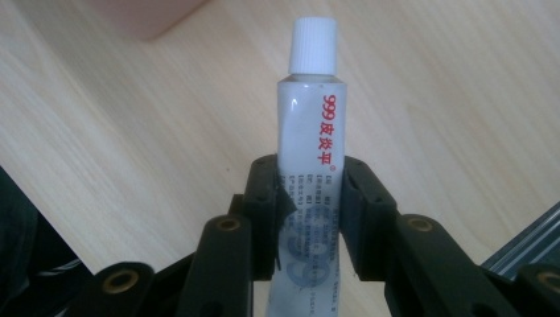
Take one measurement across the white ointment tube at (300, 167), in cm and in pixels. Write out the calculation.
Actual size ~ 2.0 cm
Edges: (278, 166), (342, 169)
Size in the image = sqrt((342 - 278)**2 + (169 - 166)**2) = 64 px
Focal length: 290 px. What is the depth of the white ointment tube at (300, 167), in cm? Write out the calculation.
Depth = focal length * actual size / size in the image = 290 * 2.0 / 64 = 9.1 cm
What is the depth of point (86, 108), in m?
0.198
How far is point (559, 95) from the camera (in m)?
0.216
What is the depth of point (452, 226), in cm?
21.5
